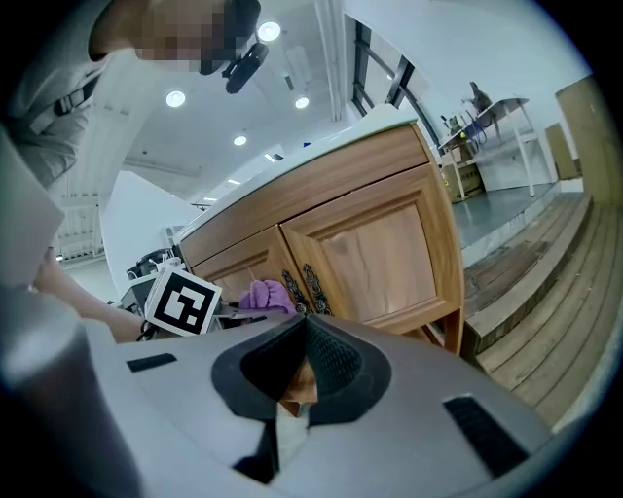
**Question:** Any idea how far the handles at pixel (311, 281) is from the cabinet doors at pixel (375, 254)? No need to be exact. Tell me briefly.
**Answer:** Roughly 12 centimeters in a straight line.

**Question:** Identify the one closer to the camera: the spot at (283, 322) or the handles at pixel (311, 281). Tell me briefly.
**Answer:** Going with the spot at (283, 322).

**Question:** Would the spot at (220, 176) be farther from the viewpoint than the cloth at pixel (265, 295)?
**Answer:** Yes.

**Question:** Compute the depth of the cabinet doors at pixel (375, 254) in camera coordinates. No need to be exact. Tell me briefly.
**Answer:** 23 centimeters from the camera.

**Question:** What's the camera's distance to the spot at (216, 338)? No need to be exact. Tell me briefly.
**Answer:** Roughly 6 centimeters.

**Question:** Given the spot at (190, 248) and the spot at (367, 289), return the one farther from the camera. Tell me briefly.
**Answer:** Looks like the spot at (190, 248).

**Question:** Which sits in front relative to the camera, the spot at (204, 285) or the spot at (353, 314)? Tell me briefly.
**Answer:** Should be the spot at (204, 285).

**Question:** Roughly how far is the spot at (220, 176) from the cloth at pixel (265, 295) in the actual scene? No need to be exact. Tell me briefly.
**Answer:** Estimated: 717 centimeters.

